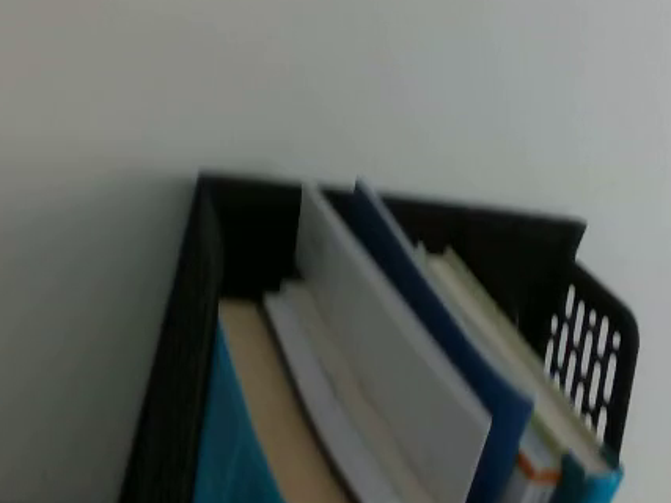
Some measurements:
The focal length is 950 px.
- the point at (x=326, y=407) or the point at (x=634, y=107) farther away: The point at (x=634, y=107).
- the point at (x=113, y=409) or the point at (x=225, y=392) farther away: The point at (x=113, y=409).
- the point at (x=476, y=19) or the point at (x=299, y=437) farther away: The point at (x=476, y=19).
